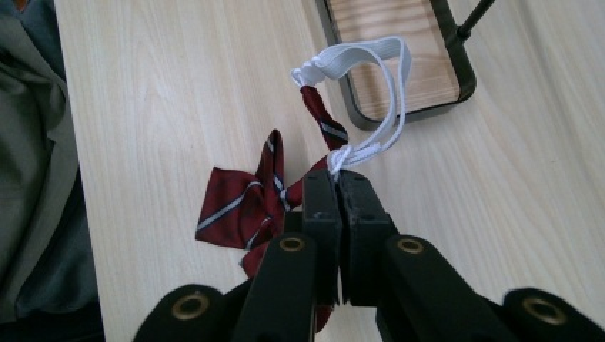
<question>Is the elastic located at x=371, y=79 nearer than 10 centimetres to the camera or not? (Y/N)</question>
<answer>N</answer>
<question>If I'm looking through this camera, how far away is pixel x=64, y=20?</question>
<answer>It's 27.8 centimetres away.</answer>
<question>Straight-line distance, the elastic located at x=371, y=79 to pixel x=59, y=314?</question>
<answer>roughly 42.1 centimetres</answer>
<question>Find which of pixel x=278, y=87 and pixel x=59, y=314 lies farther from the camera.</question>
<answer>Pixel x=59, y=314 is deeper.</answer>
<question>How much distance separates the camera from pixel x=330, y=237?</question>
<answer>About 7.6 centimetres from the camera.</answer>
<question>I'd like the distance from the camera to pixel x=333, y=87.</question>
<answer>I'd estimate 26.8 centimetres.</answer>
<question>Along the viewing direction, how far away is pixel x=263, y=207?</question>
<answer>24.6 centimetres from the camera.</answer>
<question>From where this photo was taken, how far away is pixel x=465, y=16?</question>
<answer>Looks like 27.9 centimetres.</answer>
